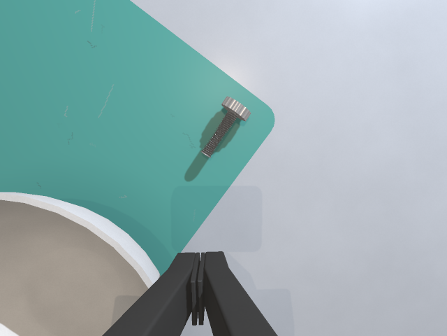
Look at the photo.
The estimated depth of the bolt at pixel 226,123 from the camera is 16.4cm.
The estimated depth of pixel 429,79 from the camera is 17.4cm.
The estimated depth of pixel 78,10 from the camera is 16.8cm.
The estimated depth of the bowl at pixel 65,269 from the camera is 18.1cm.
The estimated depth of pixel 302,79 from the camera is 17.4cm.
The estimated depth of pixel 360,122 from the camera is 17.7cm.
